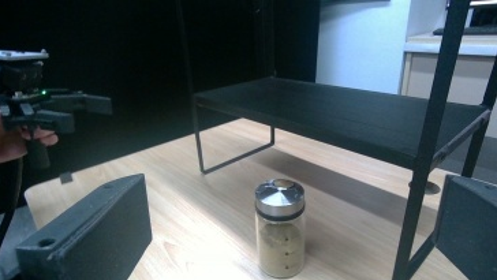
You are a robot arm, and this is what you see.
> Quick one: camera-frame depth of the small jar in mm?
407 mm
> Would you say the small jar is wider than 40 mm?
Yes
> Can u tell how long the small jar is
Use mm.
147 mm
